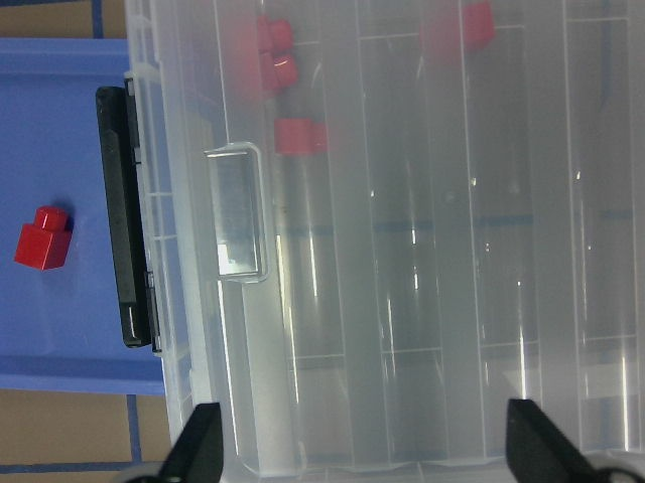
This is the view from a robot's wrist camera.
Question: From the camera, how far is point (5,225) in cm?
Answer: 47.2

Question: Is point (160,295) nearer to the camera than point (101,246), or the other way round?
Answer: point (160,295)

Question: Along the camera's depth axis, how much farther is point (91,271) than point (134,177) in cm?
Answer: 15.3

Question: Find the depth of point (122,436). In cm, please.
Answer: 48.9

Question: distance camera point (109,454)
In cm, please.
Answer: 49.1

